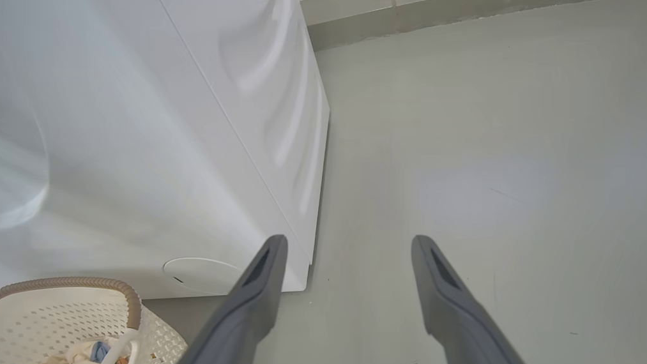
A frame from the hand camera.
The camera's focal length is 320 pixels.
How much farther the basket near (51,347) is than the round white cap near (201,269) from the camera: 0.074m.
Given the spot at pixel (296,93) and the spot at pixel (479,57), the farther one from the lens is the spot at pixel (479,57).
A straight line from the basket near (51,347) to the round white cap near (201,269) would be 0.300m long.
The estimated depth of the spot at pixel (131,154) from the camera is 0.240m.
The distance between the lens and the spot at pixel (570,185) is 0.411m.
The distance between the lens and the spot at pixel (631,223) is 0.355m.
The spot at pixel (131,154) and the spot at pixel (570,185) sit about 0.513m from each other.
Out of the spot at pixel (326,267) and the spot at pixel (95,149), closest to the camera is the spot at pixel (95,149).
